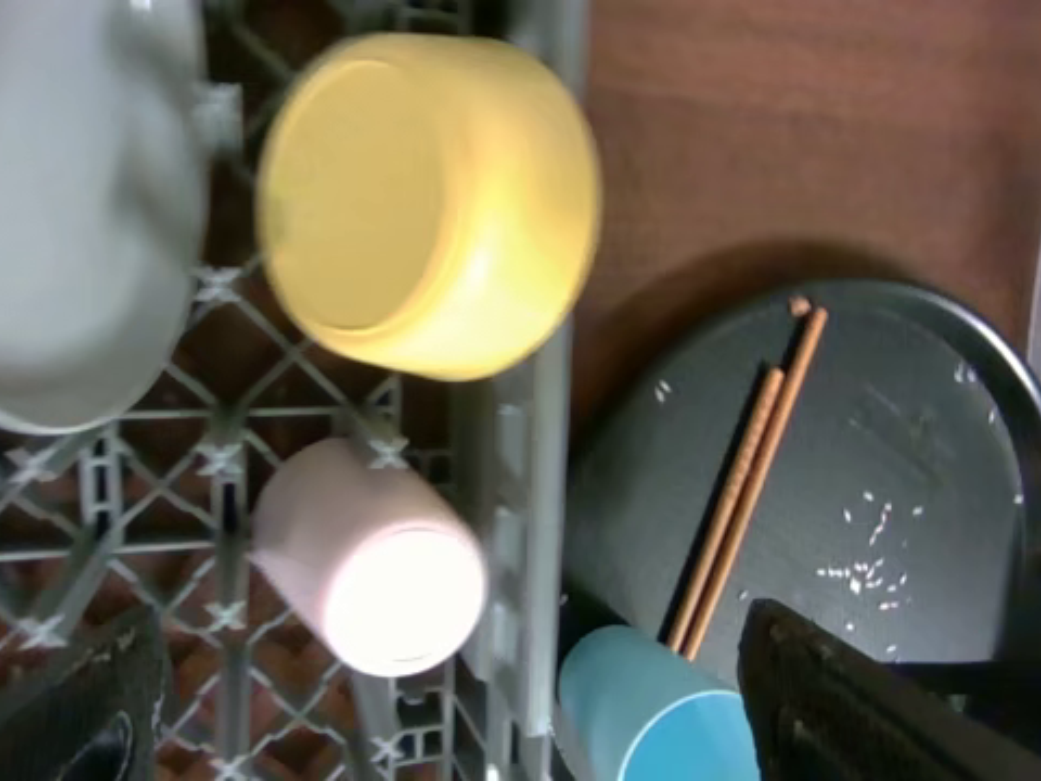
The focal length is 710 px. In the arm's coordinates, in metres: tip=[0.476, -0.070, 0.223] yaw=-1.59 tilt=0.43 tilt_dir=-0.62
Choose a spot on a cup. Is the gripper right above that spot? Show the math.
Cup: pixel (367, 552)
Spot straight below the gripper: (328, 418)
Gap right in the picture ≈ 0.005 m
Gap up in the picture ≈ -0.029 m
Picture right, in the arm's axes = (cos(yaw), sin(yaw)) = (cos(-1.59), sin(-1.59)) = (-0.019, -1.000)
Picture up, in the arm's axes = (-sin(yaw), cos(yaw)) = (1.000, -0.019)
Move = gap right * picture right + gap up * picture up = 0.005 * (-0.019, -1.000) + (-0.029) * (1.000, -0.019) = (-0.029, -0.004) m
Target = tip + move = (0.476, -0.070) + (-0.029, -0.004) = (0.447, -0.074) m
Length of the move = sqrt((-0.029)^2 + (-0.004)^2) = 0.029 m
Lined up (within 0.02 m)? 0.029 >= 0.02, so no
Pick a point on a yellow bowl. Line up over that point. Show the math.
Yellow bowl: pixel (430, 196)
Spot straight below the gripper: (328, 418)
Gap right in the picture ≈ 0.021 m
Gap up in the picture ≈ 0.076 m
Picture right, in the arm's axes = (cos(yaw), sin(yaw)) = (cos(-1.59), sin(-1.59)) = (-0.019, -1.000)
Picture up, in the arm's axes = (-sin(yaw), cos(yaw)) = (1.000, -0.019)
Move = gap right * picture right + gap up * picture up = 0.021 * (-0.019, -1.000) + 0.076 * (1.000, -0.019) = (0.076, -0.022) m
Target = tip + move = (0.476, -0.070) + (0.076, -0.022) = (0.552, -0.092) m
Length of the move = sqrt(0.076^2 + (-0.022)^2) = 0.079 m
Already lined up (within 0.02 m)? 0.079 >= 0.02, so no
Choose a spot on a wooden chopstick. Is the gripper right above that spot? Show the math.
Wooden chopstick: pixel (816, 322)
Spot straight below the gripper: (328, 418)
Gap right in the picture ≈ 0.256 m
Gap up in the picture ≈ 0.044 m
Picture right, in the arm's axes = (cos(yaw), sin(yaw)) = (cos(-1.59), sin(-1.59)) = (-0.019, -1.000)
Picture up, in the arm's axes = (-sin(yaw), cos(yaw)) = (1.000, -0.019)
Move = gap right * picture right + gap up * picture up = 0.256 * (-0.019, -1.000) + 0.044 * (1.000, -0.019) = (0.039, -0.257) m
Target = tip + move = (0.476, -0.070) + (0.039, -0.257) = (0.515, -0.327) m
Length of the move = sqrt(0.039^2 + (-0.257)^2) = 0.260 m
Lined up (within 0.02 m)? 0.260 >= 0.02, so no
